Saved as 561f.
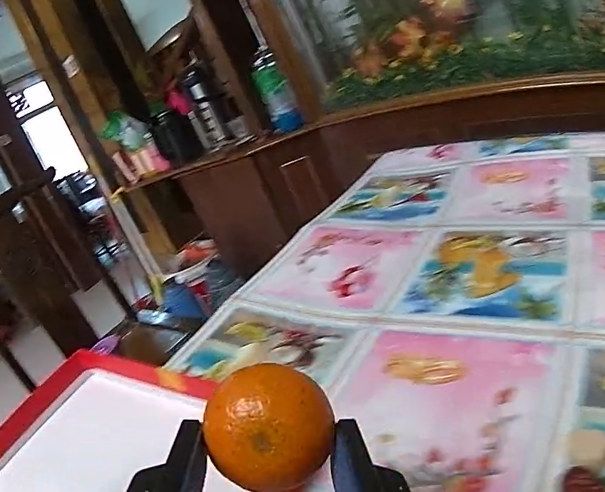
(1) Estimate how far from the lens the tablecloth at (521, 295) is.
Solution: 10.9 in
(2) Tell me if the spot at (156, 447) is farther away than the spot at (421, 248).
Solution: nope
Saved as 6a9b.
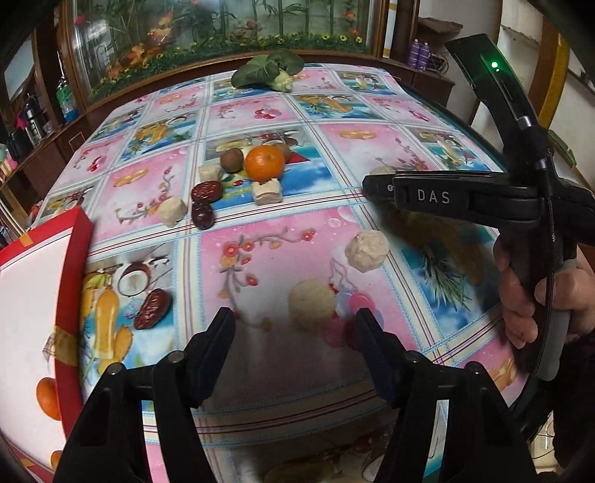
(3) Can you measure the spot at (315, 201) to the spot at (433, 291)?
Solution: 4.5 in
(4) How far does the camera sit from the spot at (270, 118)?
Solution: 10.8 in
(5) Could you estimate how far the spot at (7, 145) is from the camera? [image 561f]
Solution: 114.3 in
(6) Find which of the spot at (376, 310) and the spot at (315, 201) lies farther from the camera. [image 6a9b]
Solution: the spot at (315, 201)
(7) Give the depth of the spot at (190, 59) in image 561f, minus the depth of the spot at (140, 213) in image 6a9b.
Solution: 66.5 in
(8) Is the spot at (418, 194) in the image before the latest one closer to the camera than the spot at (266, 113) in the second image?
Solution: nope
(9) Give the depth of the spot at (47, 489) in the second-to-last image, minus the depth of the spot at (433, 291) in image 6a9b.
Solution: 3.8 in
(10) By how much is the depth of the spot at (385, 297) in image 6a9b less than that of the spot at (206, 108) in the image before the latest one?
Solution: 63.0 in
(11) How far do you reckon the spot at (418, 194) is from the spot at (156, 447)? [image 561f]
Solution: 14.9 in
